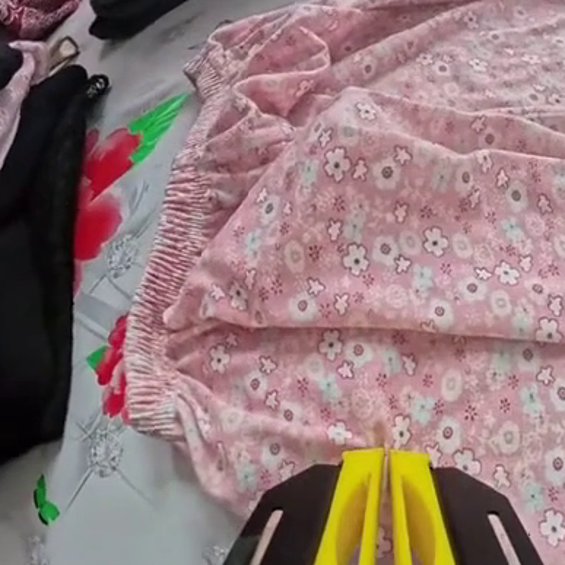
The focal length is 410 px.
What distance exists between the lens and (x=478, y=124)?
201mm

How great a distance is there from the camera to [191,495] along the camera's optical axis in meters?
0.186

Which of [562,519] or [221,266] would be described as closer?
[562,519]

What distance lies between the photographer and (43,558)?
228 millimetres

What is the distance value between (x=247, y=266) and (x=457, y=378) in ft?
0.342

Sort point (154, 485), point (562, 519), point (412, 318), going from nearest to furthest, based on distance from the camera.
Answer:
point (562, 519), point (412, 318), point (154, 485)

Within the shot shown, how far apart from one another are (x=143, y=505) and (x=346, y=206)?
0.182 meters

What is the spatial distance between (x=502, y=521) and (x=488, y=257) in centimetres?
12.5

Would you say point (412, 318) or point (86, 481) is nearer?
point (412, 318)

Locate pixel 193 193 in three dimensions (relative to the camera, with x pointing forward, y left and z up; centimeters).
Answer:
(22.7, 4.8, 4.9)

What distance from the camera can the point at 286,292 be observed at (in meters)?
0.184

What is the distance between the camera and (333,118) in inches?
8.02

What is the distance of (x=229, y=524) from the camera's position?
0.562 feet

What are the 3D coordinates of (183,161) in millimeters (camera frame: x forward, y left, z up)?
(235, 56, 69)

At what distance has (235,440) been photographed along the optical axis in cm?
17.3

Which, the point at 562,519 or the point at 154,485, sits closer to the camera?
the point at 562,519

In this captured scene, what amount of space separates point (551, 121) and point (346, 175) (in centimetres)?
11.3

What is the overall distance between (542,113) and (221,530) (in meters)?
0.268

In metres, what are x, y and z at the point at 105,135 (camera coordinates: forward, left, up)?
(0.359, 0.156, 0.138)

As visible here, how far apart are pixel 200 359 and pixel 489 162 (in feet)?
0.547

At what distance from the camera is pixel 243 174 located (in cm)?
22.5

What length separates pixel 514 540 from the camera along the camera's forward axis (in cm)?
6.5

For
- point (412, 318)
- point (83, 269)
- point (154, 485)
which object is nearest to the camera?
point (412, 318)
